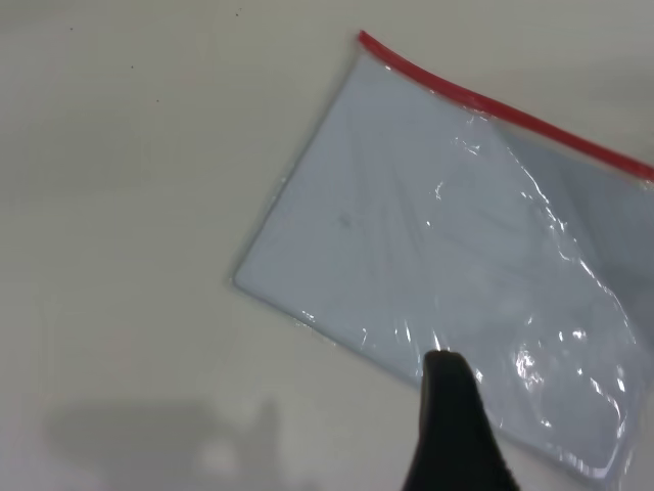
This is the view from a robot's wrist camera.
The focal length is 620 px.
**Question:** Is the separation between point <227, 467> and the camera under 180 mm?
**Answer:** No

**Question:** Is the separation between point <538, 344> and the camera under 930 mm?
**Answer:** Yes

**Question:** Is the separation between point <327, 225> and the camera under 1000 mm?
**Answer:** Yes

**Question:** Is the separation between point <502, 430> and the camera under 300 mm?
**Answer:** No

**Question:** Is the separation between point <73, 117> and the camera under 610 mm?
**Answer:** Yes

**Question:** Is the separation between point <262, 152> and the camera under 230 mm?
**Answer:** No

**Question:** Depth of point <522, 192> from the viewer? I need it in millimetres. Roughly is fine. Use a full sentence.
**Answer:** From the lens, point <522, 192> is about 505 mm away.

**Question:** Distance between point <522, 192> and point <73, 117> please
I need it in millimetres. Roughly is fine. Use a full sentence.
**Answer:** The actual distance between point <522, 192> and point <73, 117> is close to 345 mm.

